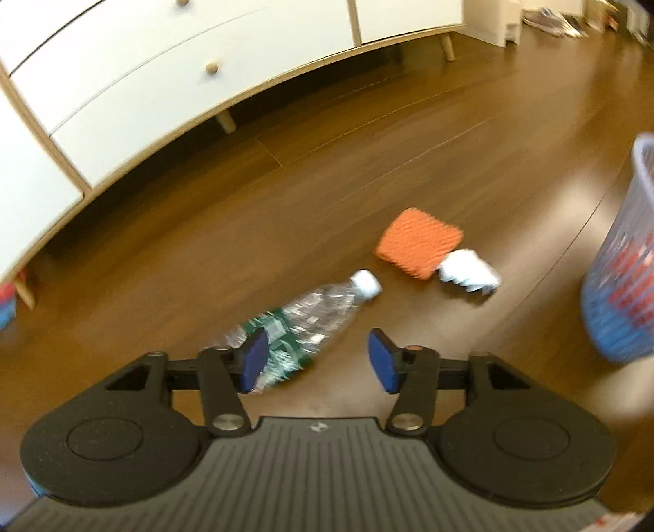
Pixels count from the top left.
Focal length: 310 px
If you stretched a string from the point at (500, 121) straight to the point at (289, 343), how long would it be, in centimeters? 58.4 centimeters
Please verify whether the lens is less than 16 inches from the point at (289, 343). Yes
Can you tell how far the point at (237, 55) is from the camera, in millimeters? 432 millimeters
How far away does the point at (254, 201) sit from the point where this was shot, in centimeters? 49.9 centimeters
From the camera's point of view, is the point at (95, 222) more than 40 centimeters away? Yes
